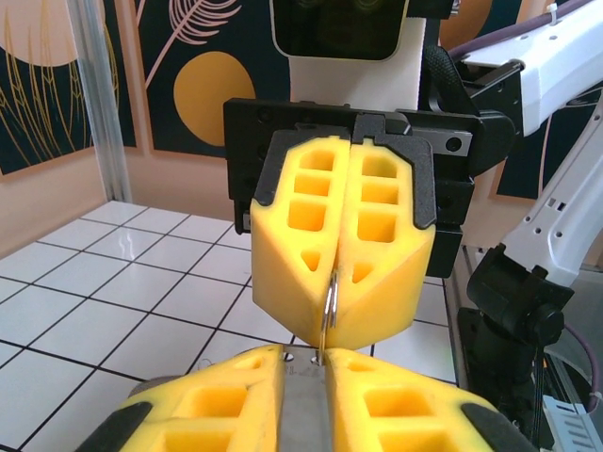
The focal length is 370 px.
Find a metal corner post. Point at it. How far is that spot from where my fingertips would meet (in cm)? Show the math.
Where the fingertips would meet: at (305, 363), depth ≈ 9.4 cm
Metal corner post: at (87, 24), depth ≈ 70.9 cm
Forward = object depth - fingertip depth = 70.9 - 9.4 = 61.5 cm
Right of the fingertips ≈ -41.0 cm
Down from the fingertips ≈ -42.7 cm
Distance = √(forward² + right² + down²) = √(61.5² + (-41.0)² + (-42.7)²) = 85.4 cm
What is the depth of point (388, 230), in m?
0.104
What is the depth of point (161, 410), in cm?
6.3
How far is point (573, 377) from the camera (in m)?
0.442
